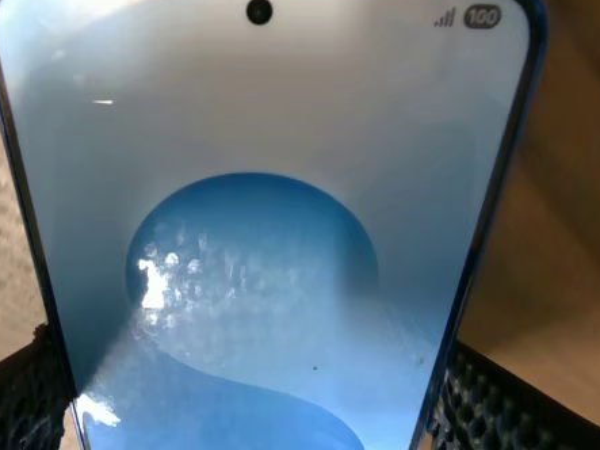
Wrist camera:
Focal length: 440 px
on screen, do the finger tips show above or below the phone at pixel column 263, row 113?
below
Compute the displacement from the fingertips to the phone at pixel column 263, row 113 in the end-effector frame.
0.1 inches right; 2.2 inches up; 0.1 inches back
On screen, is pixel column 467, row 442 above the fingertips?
no
